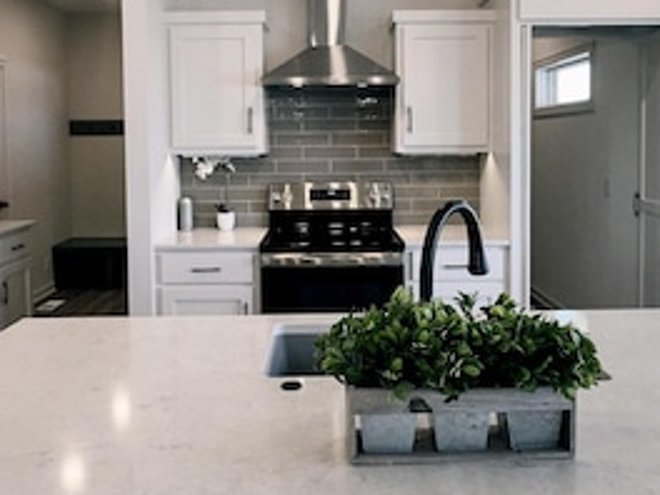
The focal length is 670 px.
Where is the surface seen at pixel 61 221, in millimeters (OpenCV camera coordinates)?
(-2521, -287, 6314)

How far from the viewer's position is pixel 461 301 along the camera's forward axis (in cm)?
127

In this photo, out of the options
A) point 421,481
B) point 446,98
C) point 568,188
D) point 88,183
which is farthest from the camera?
point 88,183

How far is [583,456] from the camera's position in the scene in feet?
3.99

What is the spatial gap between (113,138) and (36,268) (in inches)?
59.4

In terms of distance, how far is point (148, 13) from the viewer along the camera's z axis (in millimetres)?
3364

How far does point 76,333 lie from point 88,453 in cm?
75

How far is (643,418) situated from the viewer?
1358 mm

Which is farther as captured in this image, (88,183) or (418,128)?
(88,183)

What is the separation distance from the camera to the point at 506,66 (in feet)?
11.5

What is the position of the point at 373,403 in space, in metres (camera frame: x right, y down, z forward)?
(0.07, 0.26, 1.18)

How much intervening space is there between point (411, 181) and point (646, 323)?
225 centimetres

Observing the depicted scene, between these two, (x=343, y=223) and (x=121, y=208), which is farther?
(x=121, y=208)

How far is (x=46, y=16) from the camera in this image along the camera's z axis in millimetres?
5792

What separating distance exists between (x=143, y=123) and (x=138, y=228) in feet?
1.77

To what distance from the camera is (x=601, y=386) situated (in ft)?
5.02

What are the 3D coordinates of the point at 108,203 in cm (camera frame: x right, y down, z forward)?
(-218, -47, 661)

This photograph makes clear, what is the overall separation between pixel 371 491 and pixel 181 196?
3.20 metres

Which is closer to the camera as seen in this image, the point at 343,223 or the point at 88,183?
the point at 343,223

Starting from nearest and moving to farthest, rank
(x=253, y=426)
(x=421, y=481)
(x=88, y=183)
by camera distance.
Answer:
(x=421, y=481) → (x=253, y=426) → (x=88, y=183)

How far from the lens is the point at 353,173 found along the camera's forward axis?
13.4 ft

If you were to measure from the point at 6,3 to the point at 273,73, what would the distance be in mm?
2747

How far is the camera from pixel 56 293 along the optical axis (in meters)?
6.10
